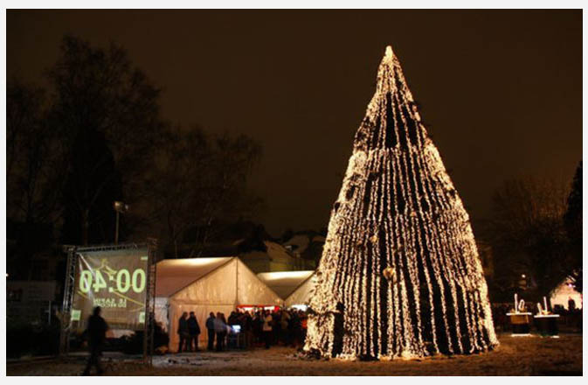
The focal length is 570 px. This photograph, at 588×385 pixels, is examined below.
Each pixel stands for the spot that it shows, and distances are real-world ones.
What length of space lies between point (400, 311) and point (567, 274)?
16586mm

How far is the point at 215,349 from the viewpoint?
47.1 ft

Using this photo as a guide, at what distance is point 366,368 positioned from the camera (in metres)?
9.06

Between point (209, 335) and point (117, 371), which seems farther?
point (209, 335)

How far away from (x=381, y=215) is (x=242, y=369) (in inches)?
149

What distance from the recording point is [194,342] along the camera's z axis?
1488 cm

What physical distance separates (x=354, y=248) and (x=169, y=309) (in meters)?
5.73

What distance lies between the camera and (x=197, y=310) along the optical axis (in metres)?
15.0

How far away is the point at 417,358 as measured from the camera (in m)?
9.95

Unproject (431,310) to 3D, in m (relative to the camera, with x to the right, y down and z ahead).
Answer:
(2.51, 2.15, 10.35)

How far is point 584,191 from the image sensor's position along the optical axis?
27.0 ft

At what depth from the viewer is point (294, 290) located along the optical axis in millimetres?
19328

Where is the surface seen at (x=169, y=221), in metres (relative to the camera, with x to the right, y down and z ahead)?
(-4.61, 1.09, 21.00)

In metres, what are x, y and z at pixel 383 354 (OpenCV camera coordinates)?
(1.62, 2.94, 10.27)

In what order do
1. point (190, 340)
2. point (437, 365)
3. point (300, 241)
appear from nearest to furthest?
point (437, 365)
point (190, 340)
point (300, 241)

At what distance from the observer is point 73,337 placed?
42.0 ft

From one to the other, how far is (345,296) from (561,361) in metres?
3.85

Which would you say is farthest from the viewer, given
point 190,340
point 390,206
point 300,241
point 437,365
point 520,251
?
point 300,241

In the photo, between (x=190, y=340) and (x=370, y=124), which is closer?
(x=370, y=124)

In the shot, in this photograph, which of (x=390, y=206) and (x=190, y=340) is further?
(x=190, y=340)

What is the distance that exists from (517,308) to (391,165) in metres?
8.40

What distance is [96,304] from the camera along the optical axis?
10312 mm

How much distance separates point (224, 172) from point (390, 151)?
34.8 ft
